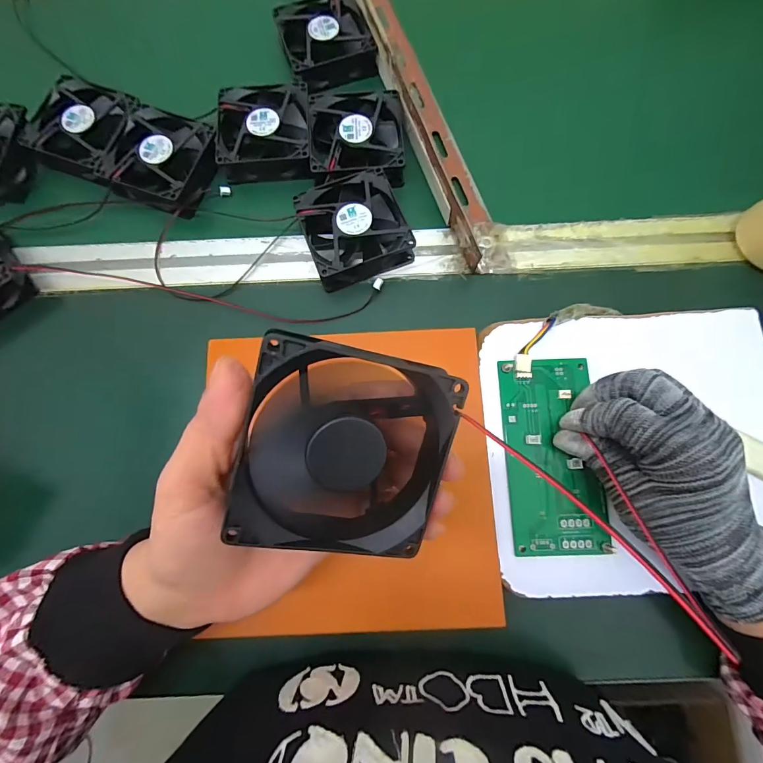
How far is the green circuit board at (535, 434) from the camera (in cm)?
26.9
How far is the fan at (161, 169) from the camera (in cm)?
33.7
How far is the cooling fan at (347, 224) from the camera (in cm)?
31.7
